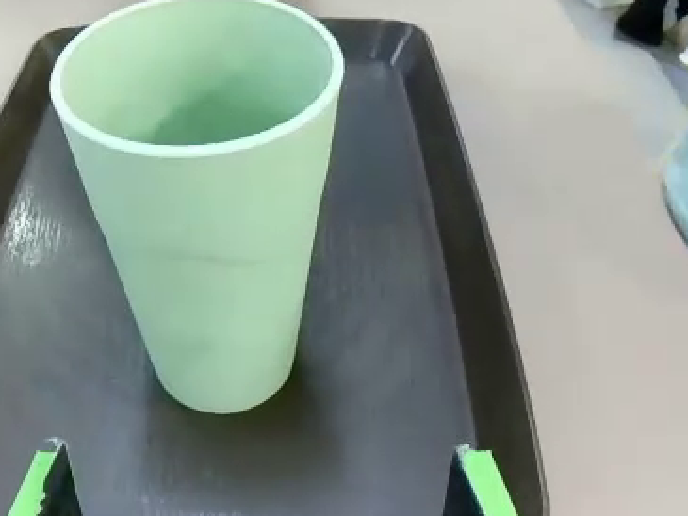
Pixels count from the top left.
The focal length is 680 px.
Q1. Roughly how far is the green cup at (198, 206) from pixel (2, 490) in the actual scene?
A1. 17.6 centimeters

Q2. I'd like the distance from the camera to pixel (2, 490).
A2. 25.7 centimeters

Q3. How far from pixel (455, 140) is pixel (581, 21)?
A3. 231.4 centimeters

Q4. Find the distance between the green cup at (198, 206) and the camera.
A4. 17.9 centimeters

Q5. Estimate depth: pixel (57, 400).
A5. 28.9 centimeters

